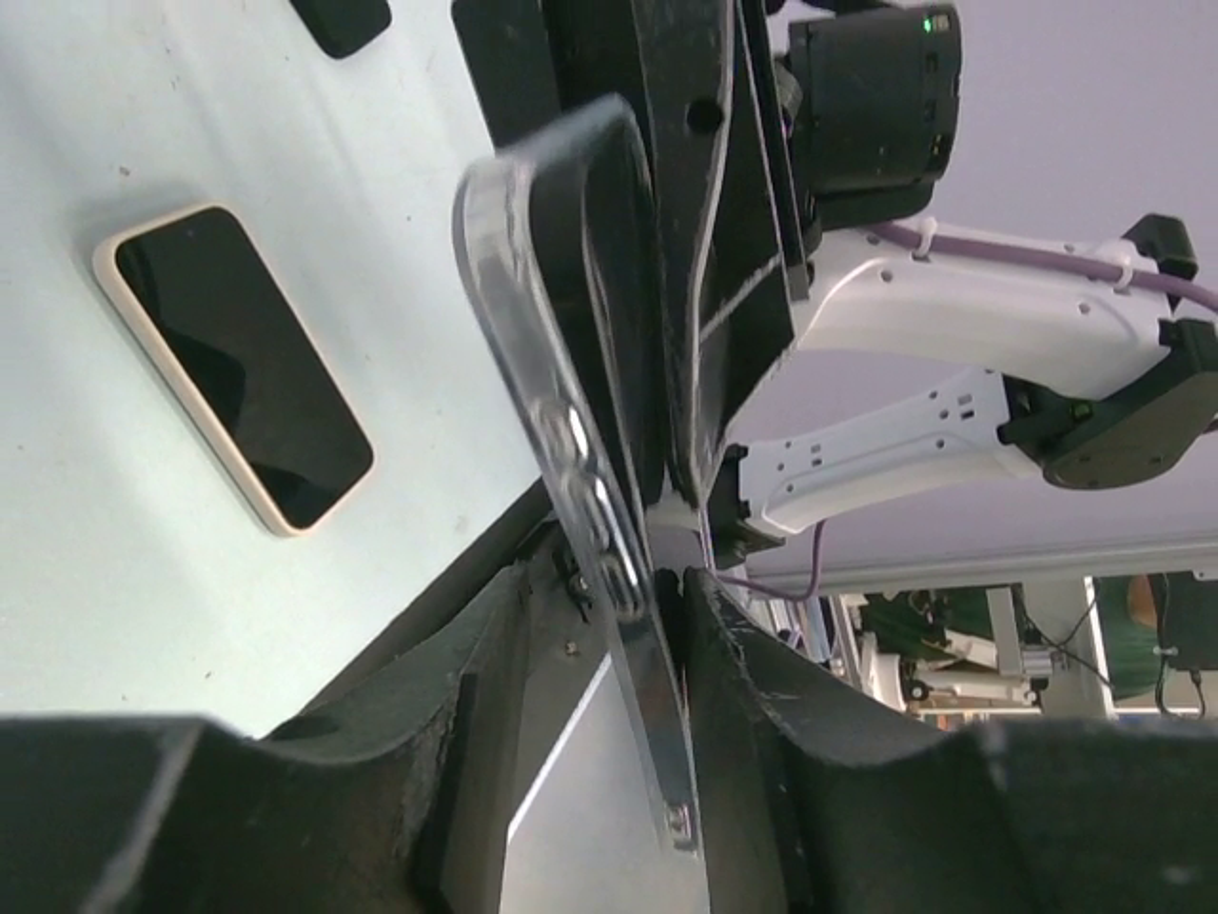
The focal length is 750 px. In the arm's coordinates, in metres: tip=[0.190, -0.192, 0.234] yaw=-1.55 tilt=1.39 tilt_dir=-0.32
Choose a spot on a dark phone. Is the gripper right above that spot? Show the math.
Dark phone: pixel (196, 275)
Going straight down, the gripper lands at: (24, 617)
Offset right in the image ≈ 0.031 m
Offset up in the image ≈ 0.150 m
Image right, in the arm's axes = (cos(yaw), sin(yaw)) = (cos(-1.55), sin(-1.55)) = (0.021, -1.000)
Image up, in the arm's axes = (-sin(yaw), cos(yaw)) = (1.000, 0.021)
Move = offset right * image right + offset up * image up = 0.031 * (0.021, -1.000) + 0.150 * (1.000, 0.021) = (0.151, -0.028) m
Target = tip + move = (0.190, -0.192) + (0.151, -0.028) = (0.341, -0.220) m
Distance to move = sqrt(0.151^2 + (-0.028)^2) = 0.154 m
Lined up (within 0.02 m)? 0.154 >= 0.02, so no
